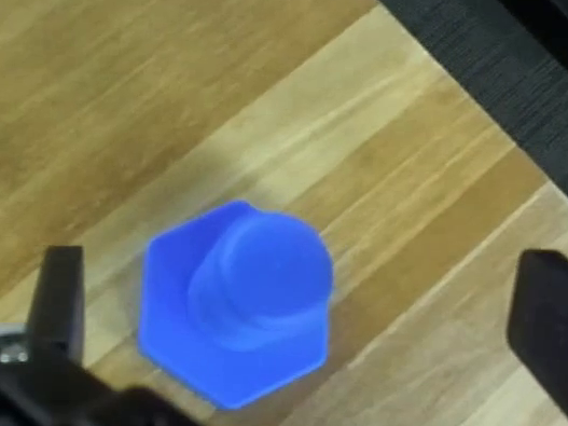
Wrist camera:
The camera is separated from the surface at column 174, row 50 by 0.218 m.
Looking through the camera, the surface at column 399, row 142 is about 0.226 m away.
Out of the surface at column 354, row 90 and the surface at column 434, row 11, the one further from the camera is the surface at column 434, row 11.
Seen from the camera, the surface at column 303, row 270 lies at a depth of 0.148 m.
